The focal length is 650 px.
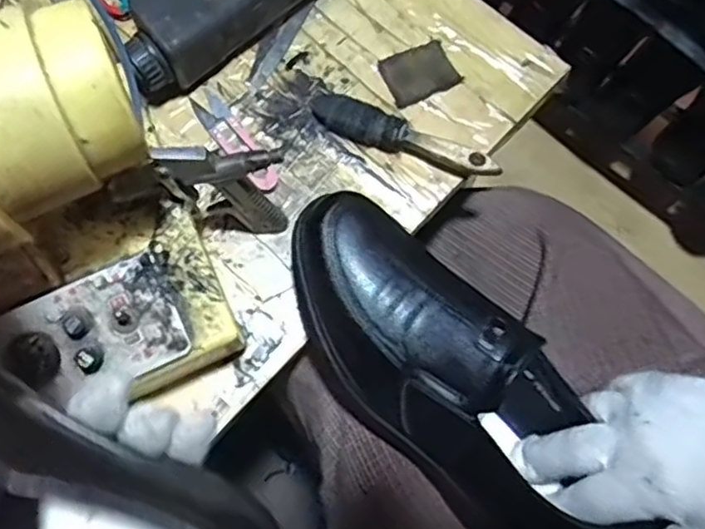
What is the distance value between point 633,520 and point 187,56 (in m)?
0.404

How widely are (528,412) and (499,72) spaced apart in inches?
10.23

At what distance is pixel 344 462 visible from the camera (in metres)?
0.456

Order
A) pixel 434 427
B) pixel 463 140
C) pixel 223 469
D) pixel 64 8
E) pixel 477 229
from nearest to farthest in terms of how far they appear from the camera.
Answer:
pixel 64 8 → pixel 434 427 → pixel 463 140 → pixel 477 229 → pixel 223 469

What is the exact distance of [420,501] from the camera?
0.444 meters

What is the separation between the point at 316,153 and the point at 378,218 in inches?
3.72

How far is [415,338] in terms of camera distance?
39.9cm

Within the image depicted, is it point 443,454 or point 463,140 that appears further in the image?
point 463,140

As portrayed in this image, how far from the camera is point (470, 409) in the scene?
384 mm

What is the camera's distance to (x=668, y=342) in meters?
0.509

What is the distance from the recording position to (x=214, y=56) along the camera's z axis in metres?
0.481

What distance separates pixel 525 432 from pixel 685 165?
23.65 inches

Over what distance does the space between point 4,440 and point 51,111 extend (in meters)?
0.139

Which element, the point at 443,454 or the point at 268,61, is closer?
the point at 443,454

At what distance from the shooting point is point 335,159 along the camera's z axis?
49.6cm

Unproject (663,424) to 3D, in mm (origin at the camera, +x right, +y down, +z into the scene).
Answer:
(166, 83, 379)

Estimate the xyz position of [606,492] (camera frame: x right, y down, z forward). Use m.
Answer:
(0.139, 0.124, 0.393)

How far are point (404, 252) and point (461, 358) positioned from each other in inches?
3.06

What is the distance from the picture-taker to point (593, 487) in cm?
40.2

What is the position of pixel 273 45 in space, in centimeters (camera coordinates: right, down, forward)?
(-6.5, -18.2, 51.7)

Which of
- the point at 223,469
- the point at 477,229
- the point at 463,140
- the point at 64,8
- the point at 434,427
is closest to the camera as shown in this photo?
the point at 64,8

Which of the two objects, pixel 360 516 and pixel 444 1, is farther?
pixel 444 1

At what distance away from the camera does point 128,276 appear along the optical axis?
1.250 ft
